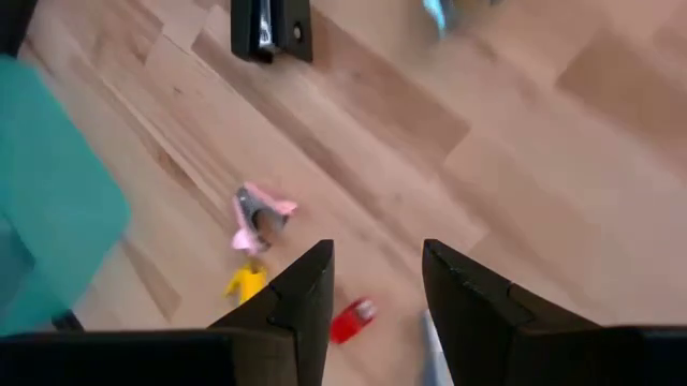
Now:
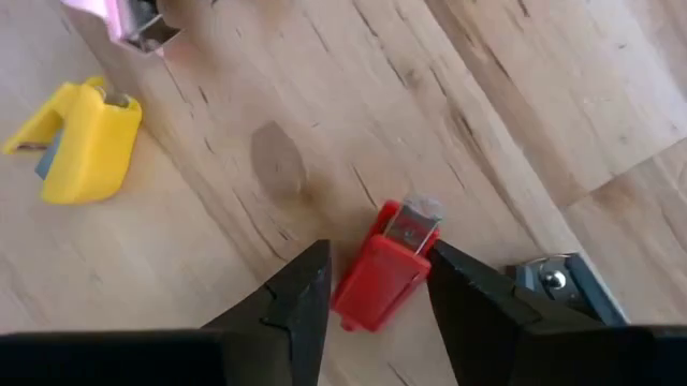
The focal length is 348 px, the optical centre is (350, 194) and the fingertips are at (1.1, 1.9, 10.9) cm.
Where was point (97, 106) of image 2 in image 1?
[249, 275]
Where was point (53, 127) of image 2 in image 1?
[235, 286]
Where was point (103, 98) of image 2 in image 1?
[250, 272]
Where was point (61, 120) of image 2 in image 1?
[238, 283]
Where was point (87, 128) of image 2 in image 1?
[247, 284]
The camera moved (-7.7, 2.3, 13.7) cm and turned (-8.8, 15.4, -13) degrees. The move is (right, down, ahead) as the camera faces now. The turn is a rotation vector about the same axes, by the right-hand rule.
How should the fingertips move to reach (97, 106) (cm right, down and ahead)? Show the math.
Match in image 1: (249, 275)
Lens distortion: small
Corrected for the turn = (249, 275) rotated by (8.8, -15.4, 13) degrees = (128, 189)
Parallax in y = 189 − 106 = 83 px
Pixels from centre = 189 − 194 = -5 px
Depth = (focal length × move down − pixels from centre × move ahead) ÷ parallax = (348 × 2.3 − (-5) × 13.7) ÷ 83 = (800.4 − (-68.5)) ÷ 83 = 868.9 ÷ 83 = 10.5 cm
Right of the camera ≈ -7.8 cm
Down from the camera ≈ -2.7 cm
From the fingertips = (right, down, depth) − fingertips = (-7.8, -2.7, 10.5) − (1.1, 1.9, 10.9) = (-8.9, -4.6, -0.4) cm
Would closing now pinch that exact spot? no
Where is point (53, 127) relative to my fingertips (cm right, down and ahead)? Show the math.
Match in image 1: (235, 286)
Lens distortion: small
Corrected for the turn = (235, 286) rotated by (8.8, -15.4, 13) degrees = (108, 197)
Parallax in y = 197 − 127 = 70 px
Pixels from centre = 197 − 194 = 3 px
Depth = (focal length × move down − pixels from centre × move ahead) ÷ parallax = (348 × 2.3 − 3 × 13.7) ÷ 70 = (800.4 − 41.1) ÷ 70 = 759.3 ÷ 70 = 10.8 cm
Right of the camera ≈ -9.4 cm
Down from the camera ≈ -2.1 cm
From the fingertips = (right, down, depth) − fingertips = (-9.4, -2.1, 10.8) − (1.1, 1.9, 10.9) = (-10.5, -4.0, -0.1) cm
Would closing now pinch that exact spot? no
